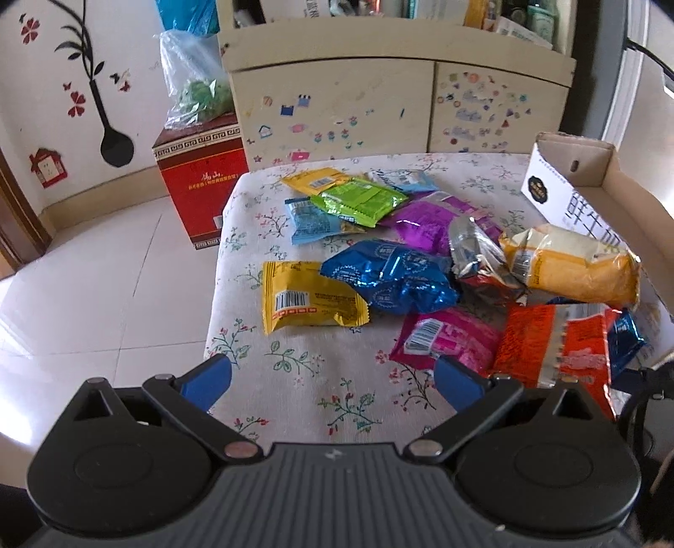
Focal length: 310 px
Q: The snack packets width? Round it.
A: Approximately 5 centimeters.
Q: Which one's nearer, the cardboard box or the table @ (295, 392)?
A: The table.
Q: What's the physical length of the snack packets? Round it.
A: Approximately 9 centimeters.
